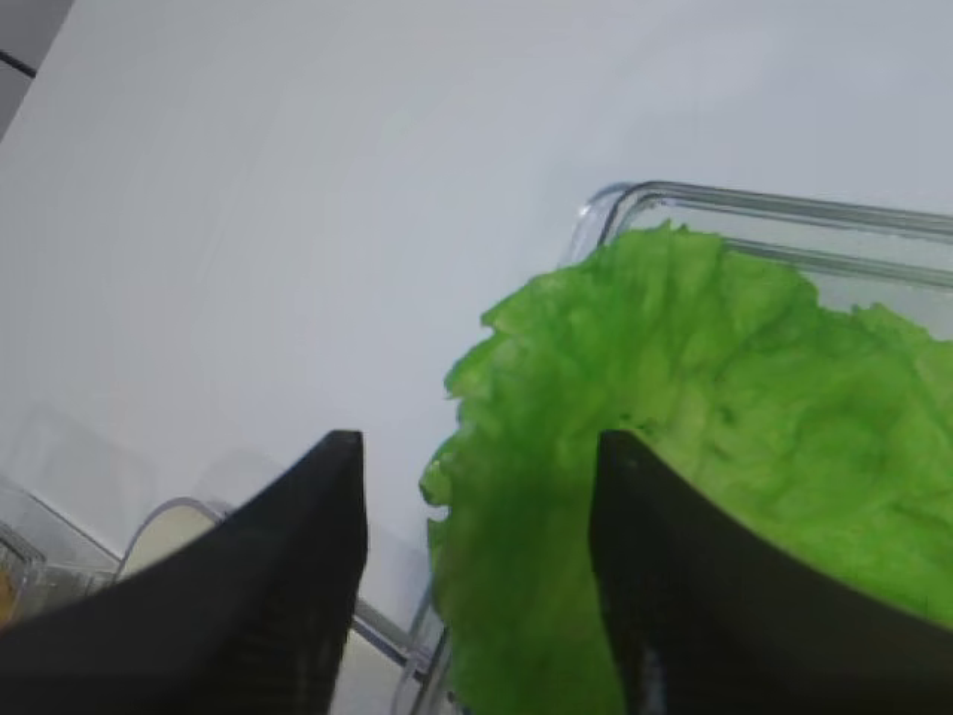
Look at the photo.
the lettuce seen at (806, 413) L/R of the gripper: Right.
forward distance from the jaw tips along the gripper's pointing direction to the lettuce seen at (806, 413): 1.3 in.
